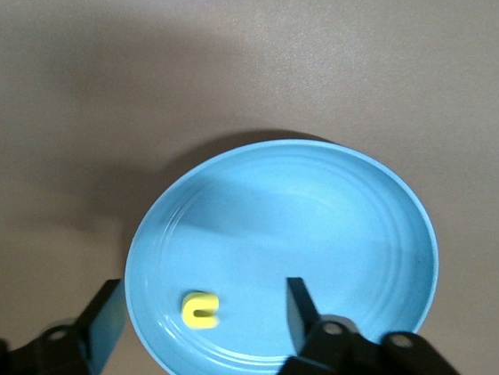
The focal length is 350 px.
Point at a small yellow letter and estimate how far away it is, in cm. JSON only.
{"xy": [199, 308], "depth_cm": 23.4}
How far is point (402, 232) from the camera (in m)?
0.220
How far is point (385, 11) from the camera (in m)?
0.190
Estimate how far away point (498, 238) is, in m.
0.237
